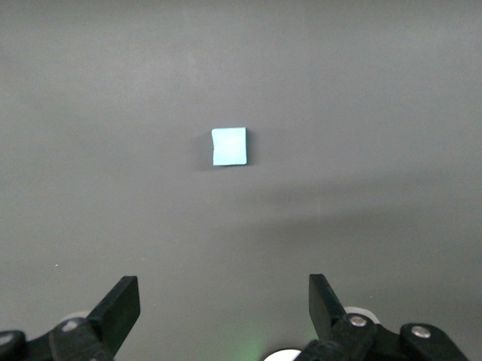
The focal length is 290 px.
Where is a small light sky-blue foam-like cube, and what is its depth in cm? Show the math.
Position in the image: (228, 139)
Opposite edges: (228, 127), (230, 164)
Size in pixels = sqrt((230 - 228)^2 + (164 - 127)^2) = 37 px
Real size ≈ 6.5 cm
Depth = focal length * real size / size in pixels = 290 * 6.5 / 37 = 50.9 cm
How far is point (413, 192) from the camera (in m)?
0.587
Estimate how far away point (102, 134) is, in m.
0.563
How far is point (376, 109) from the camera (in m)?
0.552
